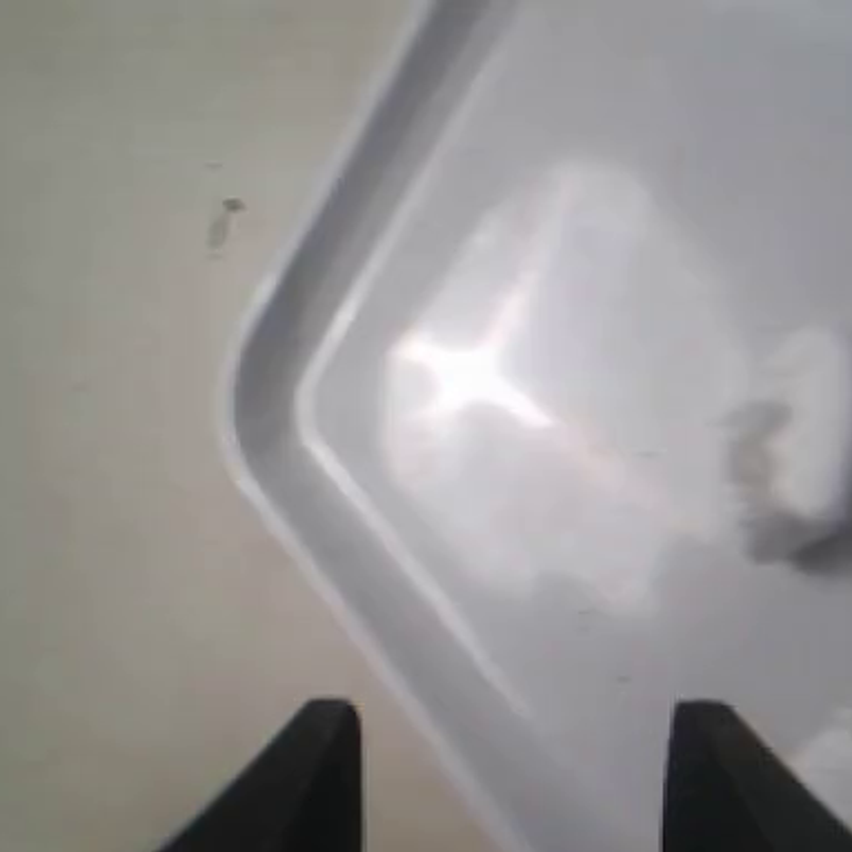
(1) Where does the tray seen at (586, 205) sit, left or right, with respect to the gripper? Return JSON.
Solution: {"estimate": "right"}
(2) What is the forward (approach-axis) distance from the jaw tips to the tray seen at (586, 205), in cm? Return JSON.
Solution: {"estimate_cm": 11.2}
